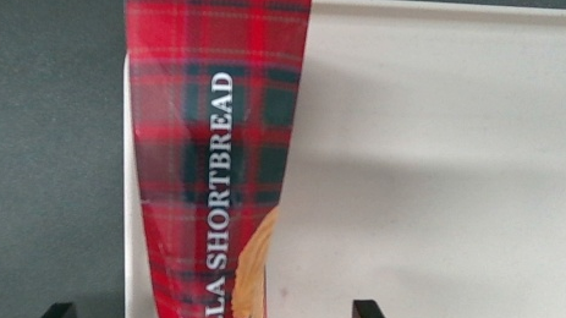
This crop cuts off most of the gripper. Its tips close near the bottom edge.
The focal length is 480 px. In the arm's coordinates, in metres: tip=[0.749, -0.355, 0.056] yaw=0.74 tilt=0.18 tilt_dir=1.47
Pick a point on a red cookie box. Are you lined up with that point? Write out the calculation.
Red cookie box: at (213, 160)
Spot straight below the gripper: (211, 306)
Error right in the picture ≈ -0.004 m
Error up in the picture ≈ 0.054 m
Picture right, in the arm's axes = (cos(yaw), sin(yaw)) = (cos(0.74), sin(0.74)) = (0.738, 0.674)
Picture up, in the arm's axes = (-sin(yaw), cos(yaw)) = (-0.674, 0.738)
Move = error right × picture right + error up × picture up = -0.004 × (0.738, 0.674) + 0.054 × (-0.674, 0.738) = (-0.039, 0.037) m
Goal = tip + move = (0.749, -0.355) + (-0.039, 0.037) = (0.710, -0.318) m
Distance to move = √((-0.039)² + 0.037²) = 0.054 m
Lined up (within 0.02 m)? 0.054 ≥ 0.02, so no
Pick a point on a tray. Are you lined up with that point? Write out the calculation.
Tray: at (463, 223)
Spot straight below the gripper: (211, 306)
Error right in the picture ≈ 0.121 m
Error up in the picture ≈ 0.017 m
Picture right, in the arm's axes = (cos(yaw), sin(yaw)) = (cos(0.74), sin(0.74)) = (0.738, 0.674)
Picture up, in the arm's axes = (-sin(yaw), cos(yaw)) = (-0.674, 0.738)
Move = error right × picture right + error up × picture up = 0.121 × (0.738, 0.674) + 0.017 × (-0.674, 0.738) = (0.078, 0.094) m
Goal = tip + move = (0.749, -0.355) + (0.078, 0.094) = (0.827, -0.261) m
Distance to move = √(0.078² + 0.094²) = 0.122 m
Lined up (within 0.02 m)? 0.122 ≥ 0.02, so no
